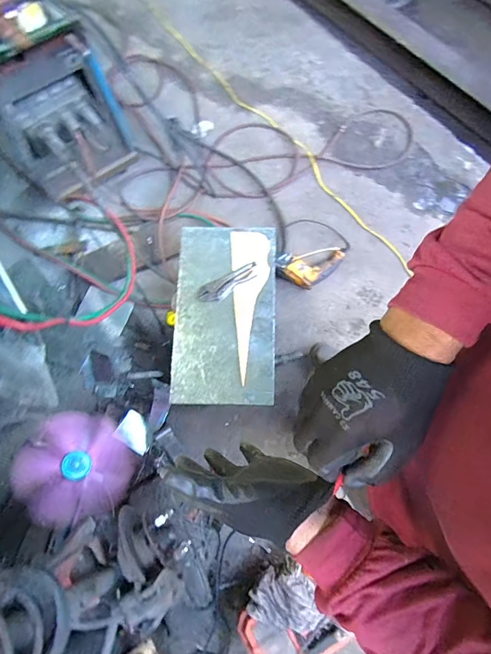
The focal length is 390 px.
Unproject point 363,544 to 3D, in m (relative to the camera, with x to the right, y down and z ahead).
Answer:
(0.100, 0.186, 0.335)

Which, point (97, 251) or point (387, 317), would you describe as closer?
point (387, 317)

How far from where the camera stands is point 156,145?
1.656 metres

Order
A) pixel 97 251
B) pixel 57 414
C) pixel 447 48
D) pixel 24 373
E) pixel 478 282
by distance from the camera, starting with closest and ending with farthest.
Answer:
pixel 478 282 → pixel 24 373 → pixel 57 414 → pixel 97 251 → pixel 447 48

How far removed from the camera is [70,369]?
55.91 inches

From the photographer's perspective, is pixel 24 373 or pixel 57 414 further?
pixel 57 414

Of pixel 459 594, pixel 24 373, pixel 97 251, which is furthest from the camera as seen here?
pixel 97 251

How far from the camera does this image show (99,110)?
4.311 feet

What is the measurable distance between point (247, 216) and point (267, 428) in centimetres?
83.7

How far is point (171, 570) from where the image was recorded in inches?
33.67

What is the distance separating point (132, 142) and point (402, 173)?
1153 millimetres

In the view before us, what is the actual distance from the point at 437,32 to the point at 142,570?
2.452 m

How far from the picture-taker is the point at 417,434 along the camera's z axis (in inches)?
12.09

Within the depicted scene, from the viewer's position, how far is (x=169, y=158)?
1.663m

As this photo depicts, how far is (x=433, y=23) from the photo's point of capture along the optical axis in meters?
1.897

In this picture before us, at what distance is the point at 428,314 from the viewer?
0.301 metres

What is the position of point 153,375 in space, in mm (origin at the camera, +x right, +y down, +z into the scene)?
(-341, 179, 1455)

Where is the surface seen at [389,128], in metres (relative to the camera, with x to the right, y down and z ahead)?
(0.645, -0.887, 1.756)

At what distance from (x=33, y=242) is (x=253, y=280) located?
3.163 feet

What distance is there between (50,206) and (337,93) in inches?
53.15

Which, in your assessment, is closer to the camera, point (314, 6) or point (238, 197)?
point (238, 197)

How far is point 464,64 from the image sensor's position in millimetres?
1804

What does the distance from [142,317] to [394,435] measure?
1.277 metres
